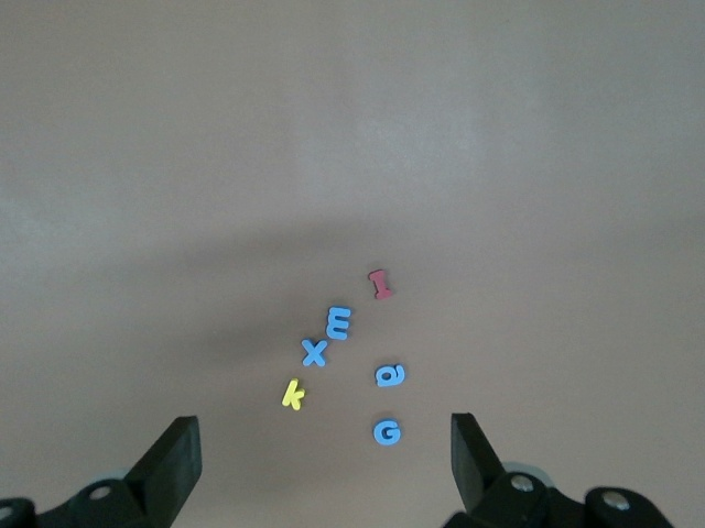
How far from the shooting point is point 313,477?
20.53 inches

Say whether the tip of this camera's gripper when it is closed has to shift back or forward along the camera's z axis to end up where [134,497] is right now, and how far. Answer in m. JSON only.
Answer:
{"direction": "back", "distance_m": 0.056}

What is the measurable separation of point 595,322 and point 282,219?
1.242 feet

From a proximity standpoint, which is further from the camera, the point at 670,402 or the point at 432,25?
the point at 670,402

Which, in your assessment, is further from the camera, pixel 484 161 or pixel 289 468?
pixel 289 468

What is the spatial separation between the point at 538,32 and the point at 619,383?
41.0 centimetres

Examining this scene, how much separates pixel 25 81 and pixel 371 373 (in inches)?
19.18

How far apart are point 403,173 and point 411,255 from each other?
0.299 feet

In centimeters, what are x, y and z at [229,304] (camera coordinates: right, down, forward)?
(-14.2, 4.4, 48.4)

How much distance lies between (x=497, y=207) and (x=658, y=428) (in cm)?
34.2

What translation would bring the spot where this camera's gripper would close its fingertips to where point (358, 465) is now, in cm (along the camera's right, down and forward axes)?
(1.5, 18.5, 35.5)

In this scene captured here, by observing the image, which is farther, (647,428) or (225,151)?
(647,428)

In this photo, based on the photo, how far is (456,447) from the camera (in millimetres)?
143

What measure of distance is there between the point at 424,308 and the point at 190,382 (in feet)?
0.943

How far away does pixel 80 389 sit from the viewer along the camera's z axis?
499 millimetres

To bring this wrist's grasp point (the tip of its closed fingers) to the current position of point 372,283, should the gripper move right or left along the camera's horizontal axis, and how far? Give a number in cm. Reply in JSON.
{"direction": "right", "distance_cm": 3.1}

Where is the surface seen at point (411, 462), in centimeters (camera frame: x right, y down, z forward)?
(6.9, 24.1, 51.9)

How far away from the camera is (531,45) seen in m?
0.442

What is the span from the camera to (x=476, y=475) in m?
0.118

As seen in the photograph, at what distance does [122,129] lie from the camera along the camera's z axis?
0.451 m

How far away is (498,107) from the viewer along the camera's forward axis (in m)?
0.452

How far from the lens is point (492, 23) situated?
17.23 inches

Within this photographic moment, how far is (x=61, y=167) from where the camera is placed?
45.7cm

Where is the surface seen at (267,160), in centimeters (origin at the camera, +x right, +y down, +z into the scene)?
(-9.4, -11.4, 45.8)

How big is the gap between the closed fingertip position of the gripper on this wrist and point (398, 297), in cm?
32.7
